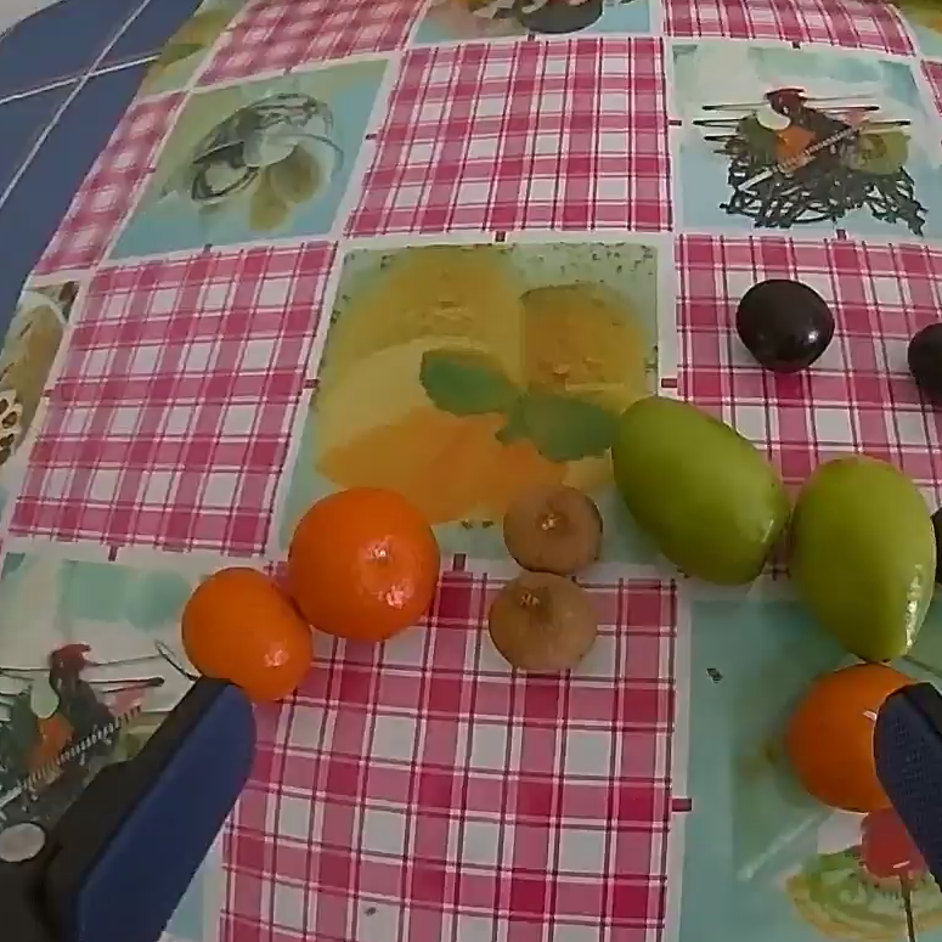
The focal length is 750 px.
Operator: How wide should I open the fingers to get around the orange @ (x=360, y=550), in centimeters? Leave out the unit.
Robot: 3.8
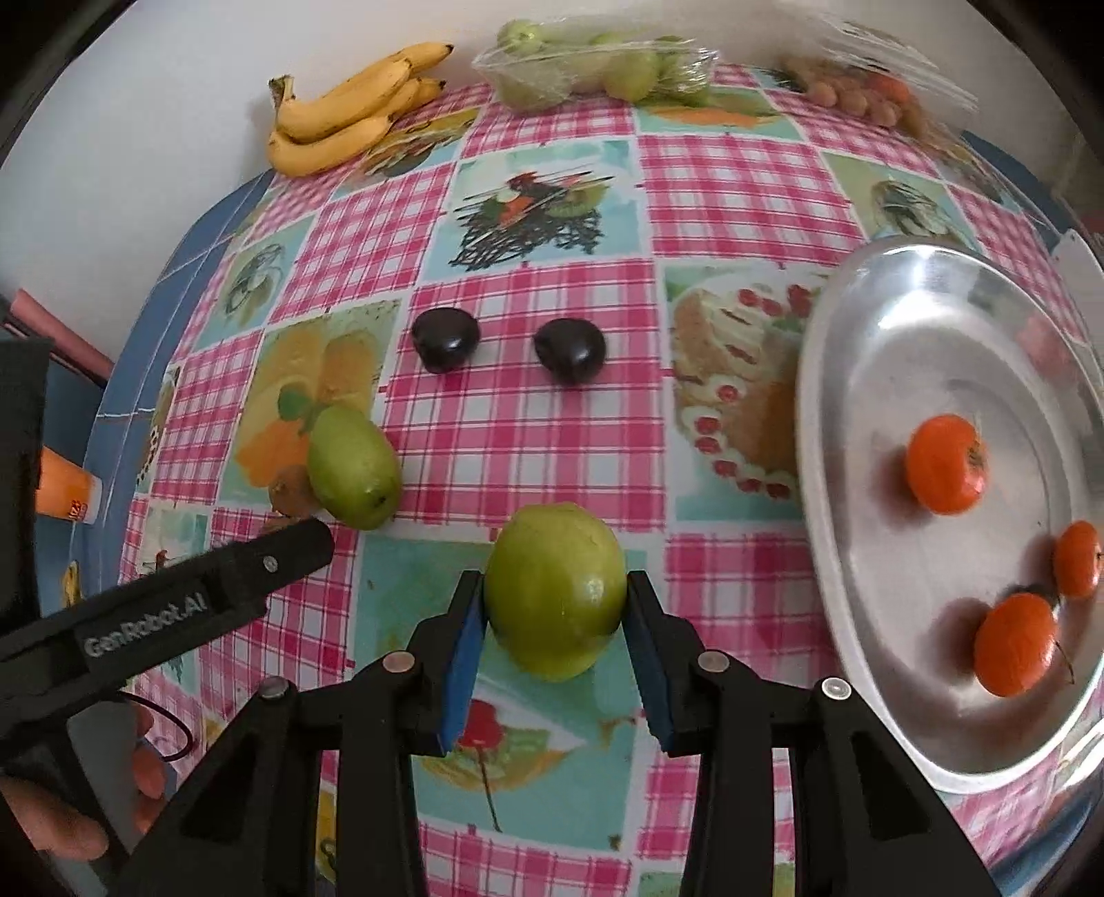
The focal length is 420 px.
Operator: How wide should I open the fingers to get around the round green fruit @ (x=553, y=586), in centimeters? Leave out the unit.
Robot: 3.8
